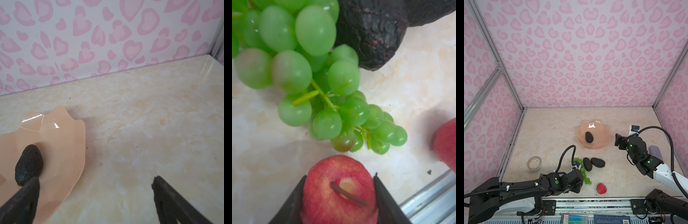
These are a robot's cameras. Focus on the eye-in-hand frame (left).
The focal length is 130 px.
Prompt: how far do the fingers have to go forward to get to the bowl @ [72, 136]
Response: 8in.

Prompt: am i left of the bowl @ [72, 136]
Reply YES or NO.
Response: NO

